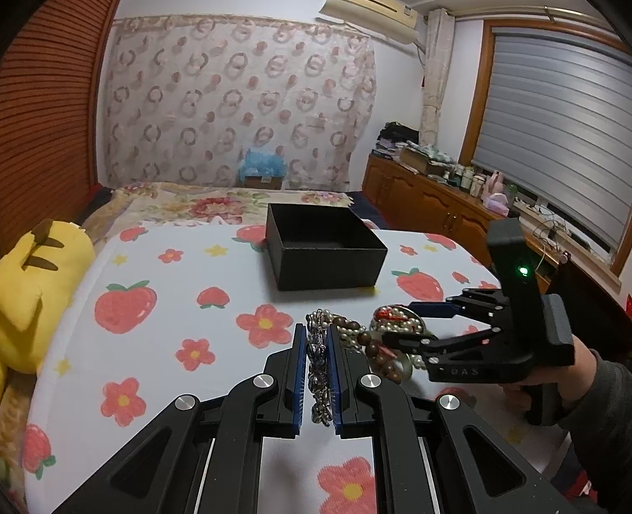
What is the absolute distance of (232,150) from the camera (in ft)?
6.175

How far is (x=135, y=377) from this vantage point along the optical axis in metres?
0.154

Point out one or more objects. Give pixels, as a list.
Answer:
- hair comb (318, 376)
- yellow plush toy (28, 293)

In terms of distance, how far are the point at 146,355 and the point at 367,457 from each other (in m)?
0.199

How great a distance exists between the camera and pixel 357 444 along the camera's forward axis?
149mm

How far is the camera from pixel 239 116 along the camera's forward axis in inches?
68.99

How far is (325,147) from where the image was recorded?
2083 millimetres

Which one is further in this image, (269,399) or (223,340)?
(223,340)

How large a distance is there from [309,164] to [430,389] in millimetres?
2148

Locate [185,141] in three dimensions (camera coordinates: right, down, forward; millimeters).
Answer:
(-1032, -927, 1689)

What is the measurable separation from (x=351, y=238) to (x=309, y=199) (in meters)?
1.057

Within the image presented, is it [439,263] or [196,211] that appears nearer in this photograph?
[439,263]

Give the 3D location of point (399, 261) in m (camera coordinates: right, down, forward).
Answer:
(0.133, 0.007, 0.394)

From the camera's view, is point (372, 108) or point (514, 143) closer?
point (514, 143)

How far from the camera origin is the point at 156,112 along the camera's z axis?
1465 mm

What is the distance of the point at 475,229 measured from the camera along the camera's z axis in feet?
4.176

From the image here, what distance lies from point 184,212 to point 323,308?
3.391ft

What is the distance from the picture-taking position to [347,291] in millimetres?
306
